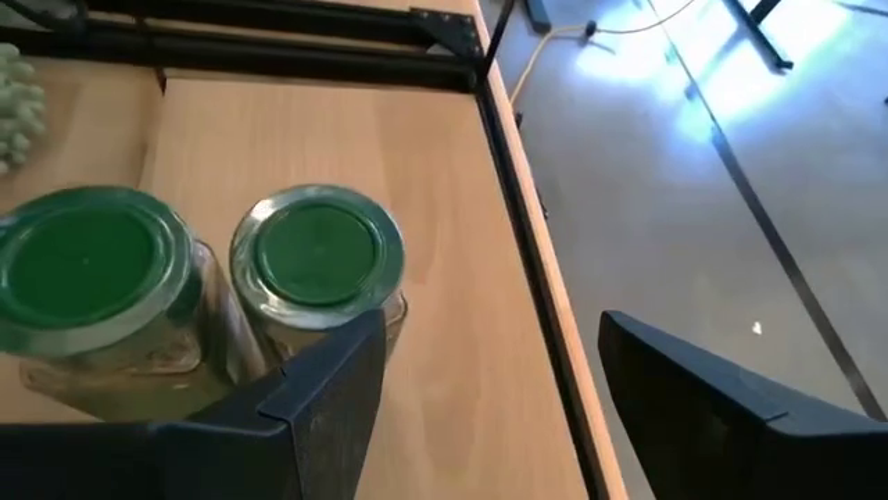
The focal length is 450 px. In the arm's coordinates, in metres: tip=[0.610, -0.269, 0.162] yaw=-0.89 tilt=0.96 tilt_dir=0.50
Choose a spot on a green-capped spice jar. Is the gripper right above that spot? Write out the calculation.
Green-capped spice jar: at (315, 243)
Spot straight below the gripper: (410, 425)
Offset right in the picture ~ -0.046 m
Offset up in the picture ~ 0.021 m
Picture right, in the arm's axes = (cos(yaw), sin(yaw)) = (cos(-0.89), sin(-0.89)) = (0.629, -0.777)
Picture up, in the arm's axes = (-sin(yaw), cos(yaw)) = (0.777, 0.629)
Move = offset right * picture right + offset up * picture up = -0.046 * (0.629, -0.777) + 0.021 * (0.777, 0.629) = (-0.013, 0.049) m
Target = tip + move = (0.610, -0.269) + (-0.013, 0.049) = (0.597, -0.220) m
Distance to move = sqrt((-0.013)**2 + 0.049**2) = 0.051 m
Lined up (within 0.02 m)? 0.051 >= 0.02, so no
